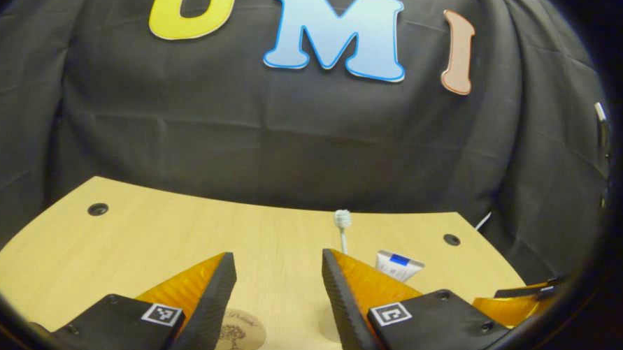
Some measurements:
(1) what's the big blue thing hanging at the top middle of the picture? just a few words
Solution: a blue letter m
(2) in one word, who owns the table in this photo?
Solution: unknown
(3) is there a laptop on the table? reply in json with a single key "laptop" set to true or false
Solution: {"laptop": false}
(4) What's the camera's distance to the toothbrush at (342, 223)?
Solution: About 24.6 cm.
